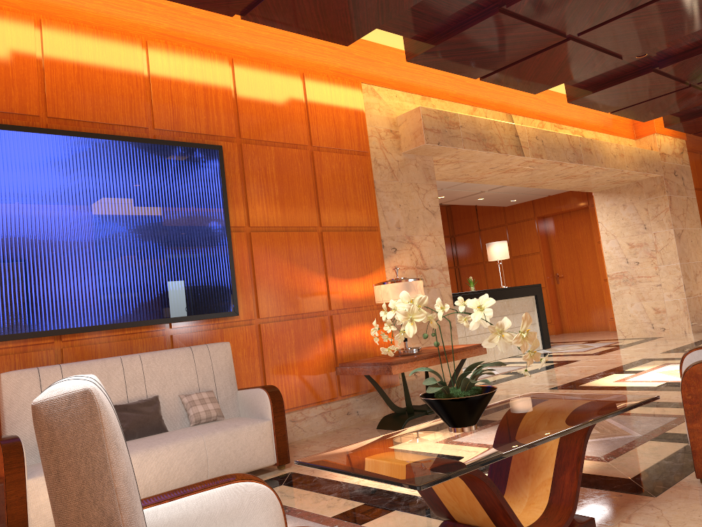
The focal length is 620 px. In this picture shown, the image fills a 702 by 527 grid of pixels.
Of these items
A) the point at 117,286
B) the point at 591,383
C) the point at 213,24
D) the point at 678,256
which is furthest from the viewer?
the point at 678,256

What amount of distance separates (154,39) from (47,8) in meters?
0.82

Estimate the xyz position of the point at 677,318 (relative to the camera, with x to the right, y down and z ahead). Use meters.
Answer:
(5.59, 0.94, 10.62)

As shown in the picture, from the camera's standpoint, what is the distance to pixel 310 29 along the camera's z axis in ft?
15.8

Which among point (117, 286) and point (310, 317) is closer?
point (117, 286)

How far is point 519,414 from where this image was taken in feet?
9.36

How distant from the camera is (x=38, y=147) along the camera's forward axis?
14.1 feet

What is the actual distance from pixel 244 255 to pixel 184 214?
65 centimetres

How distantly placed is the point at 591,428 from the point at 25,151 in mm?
3913

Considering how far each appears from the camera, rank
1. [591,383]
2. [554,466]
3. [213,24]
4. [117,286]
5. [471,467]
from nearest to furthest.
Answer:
[471,467] → [554,466] → [117,286] → [213,24] → [591,383]

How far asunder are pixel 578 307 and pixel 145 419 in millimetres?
11581

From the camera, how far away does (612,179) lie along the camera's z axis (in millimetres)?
10479

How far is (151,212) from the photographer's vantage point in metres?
4.77

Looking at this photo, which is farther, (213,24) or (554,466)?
(213,24)

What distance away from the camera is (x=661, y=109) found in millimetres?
8412

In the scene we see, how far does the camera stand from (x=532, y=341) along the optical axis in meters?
2.42

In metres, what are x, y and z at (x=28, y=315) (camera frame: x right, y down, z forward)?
(-2.13, 0.34, 4.12)

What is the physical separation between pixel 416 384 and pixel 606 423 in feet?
7.31

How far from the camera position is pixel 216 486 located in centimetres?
182

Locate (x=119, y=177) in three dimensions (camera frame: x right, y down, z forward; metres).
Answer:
(-1.74, -0.65, 4.64)

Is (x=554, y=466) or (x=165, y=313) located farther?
(x=165, y=313)

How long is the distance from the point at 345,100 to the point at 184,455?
3894 millimetres

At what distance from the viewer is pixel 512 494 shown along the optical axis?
9.25 ft
